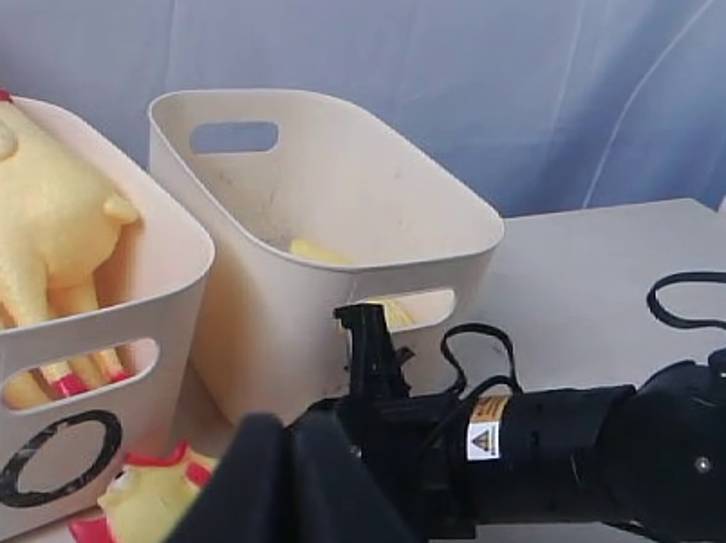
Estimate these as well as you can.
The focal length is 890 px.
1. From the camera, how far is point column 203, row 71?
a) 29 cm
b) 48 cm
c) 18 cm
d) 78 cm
d
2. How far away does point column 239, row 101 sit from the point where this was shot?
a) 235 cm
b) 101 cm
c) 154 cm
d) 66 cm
d
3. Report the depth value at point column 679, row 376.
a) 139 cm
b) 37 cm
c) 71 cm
b
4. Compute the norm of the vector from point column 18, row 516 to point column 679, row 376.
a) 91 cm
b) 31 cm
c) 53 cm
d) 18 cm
b
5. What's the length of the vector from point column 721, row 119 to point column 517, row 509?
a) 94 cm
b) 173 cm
a
